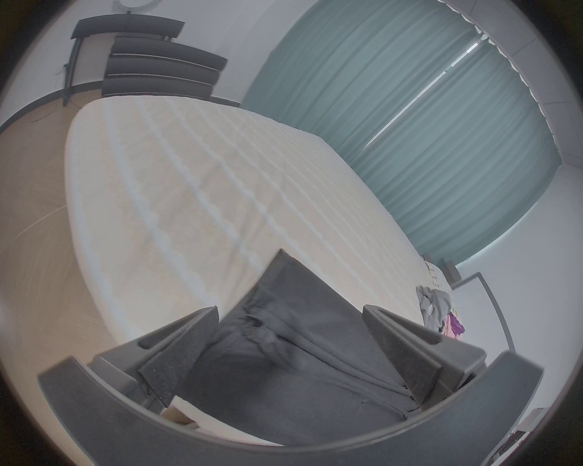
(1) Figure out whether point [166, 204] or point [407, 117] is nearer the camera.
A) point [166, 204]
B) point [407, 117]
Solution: A
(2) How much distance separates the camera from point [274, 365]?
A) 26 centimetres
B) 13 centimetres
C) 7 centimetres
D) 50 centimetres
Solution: B
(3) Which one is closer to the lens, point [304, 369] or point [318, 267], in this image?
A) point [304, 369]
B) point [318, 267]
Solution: A
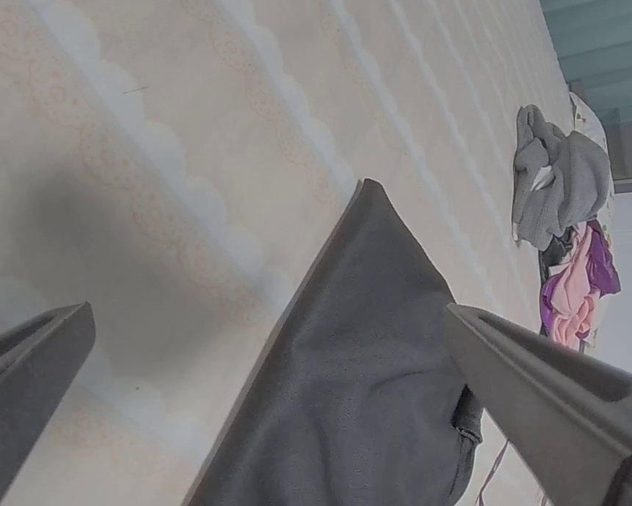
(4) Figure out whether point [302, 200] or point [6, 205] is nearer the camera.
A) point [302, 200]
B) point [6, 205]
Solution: B
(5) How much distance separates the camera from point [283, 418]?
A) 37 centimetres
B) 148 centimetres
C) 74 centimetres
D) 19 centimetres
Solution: D
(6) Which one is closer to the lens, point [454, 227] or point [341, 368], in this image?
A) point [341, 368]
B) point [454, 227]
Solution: A
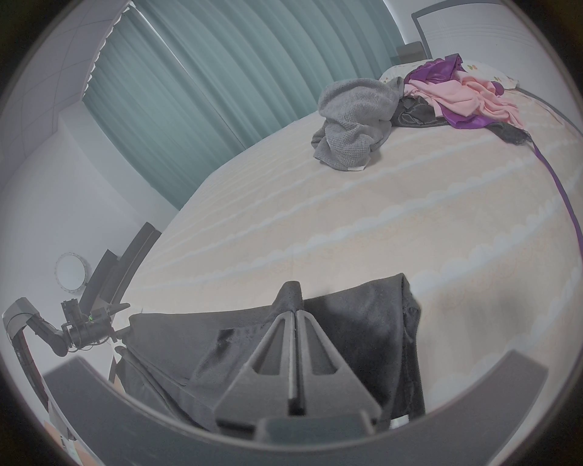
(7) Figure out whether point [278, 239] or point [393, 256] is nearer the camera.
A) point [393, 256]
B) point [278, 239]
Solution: A
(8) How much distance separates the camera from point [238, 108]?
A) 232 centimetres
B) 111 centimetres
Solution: B
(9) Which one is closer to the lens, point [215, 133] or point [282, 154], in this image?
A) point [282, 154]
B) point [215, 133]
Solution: A
